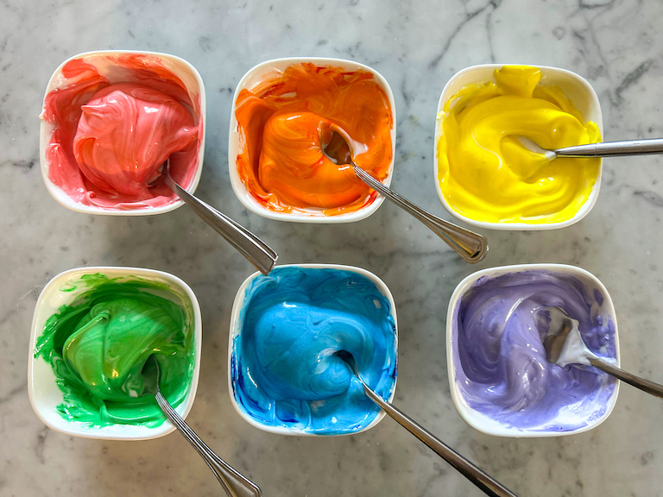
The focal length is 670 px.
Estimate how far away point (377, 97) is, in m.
0.39
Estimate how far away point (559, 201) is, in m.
0.40
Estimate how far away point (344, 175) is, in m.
0.39
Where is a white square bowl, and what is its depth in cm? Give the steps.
Location: (45, 372)
Edges: (52, 427), (155, 270)
Size in the image = sqrt((155 - 52)^2 + (427 - 270)^2) = 188 px
Actual size: about 10.6 cm
Depth = focal length * actual size / size in the image = 670 * 10.6 / 188 = 37.8 cm
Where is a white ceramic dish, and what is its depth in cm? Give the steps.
Location: (451, 347)
Edges: (476, 428), (569, 266)
Size in the image = sqrt((569 - 476)^2 + (428 - 266)^2) = 187 px
Actual size: about 10.5 cm
Depth = focal length * actual size / size in the image = 670 * 10.5 / 187 = 37.6 cm
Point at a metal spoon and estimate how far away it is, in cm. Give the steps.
Location: (432, 438)
Edges: (337, 354), (514, 495)
Size in the image = sqrt((514 - 337)^2 + (495 - 354)^2) = 226 px
Actual size: about 11.0 cm
Depth = focal length * actual size / size in the image = 670 * 11.0 / 226 = 32.6 cm
